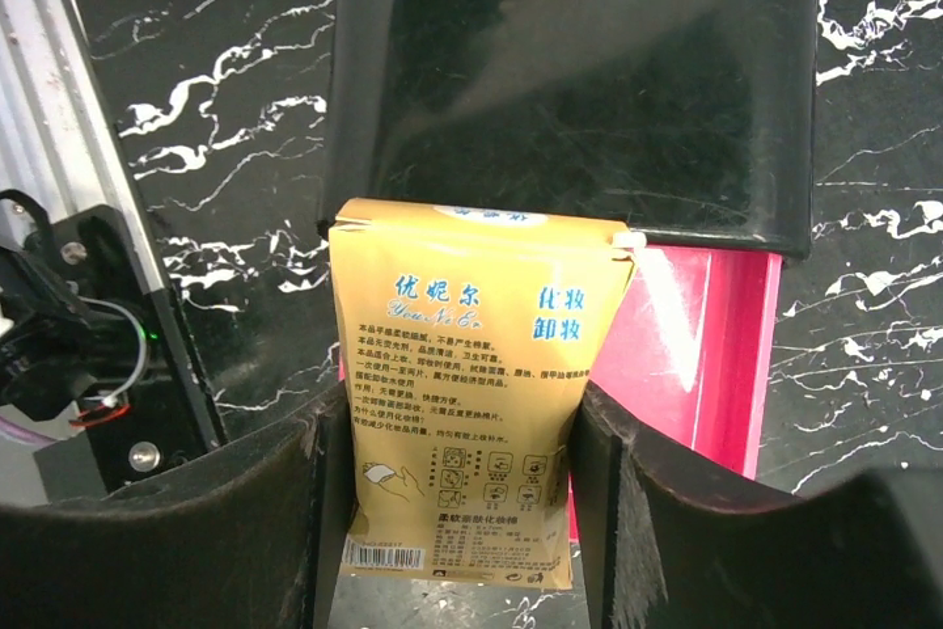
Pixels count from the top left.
Is the yellow packet to the right of the pulled-out pink drawer at x=705, y=354 or to the left of it, in the image? left
Does the hand show up to the left of the black box at x=566, y=118 in the frame? yes
Against the black box at x=566, y=118, is the yellow packet nearer to or farther from the camera? Reply closer or farther. closer
